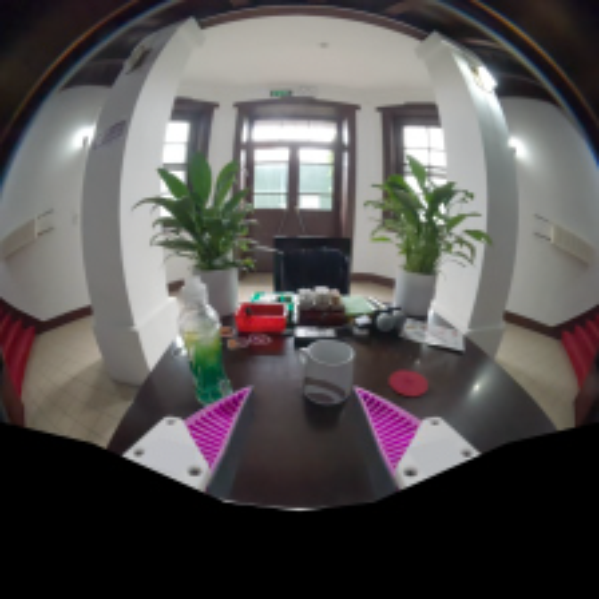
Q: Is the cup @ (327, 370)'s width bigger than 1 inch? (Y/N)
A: Y
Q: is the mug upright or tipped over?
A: Upright
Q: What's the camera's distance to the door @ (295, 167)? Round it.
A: 131 inches
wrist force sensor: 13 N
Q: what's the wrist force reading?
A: 13 N
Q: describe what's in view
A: A gripper with magenta ribbed fingers is over a dark table holding a mug, a bottle of green liquid, a red coaster and assorted items, with two potted plants, white pillars and tall windows behind.
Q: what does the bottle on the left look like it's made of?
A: It looks like clear plastic.
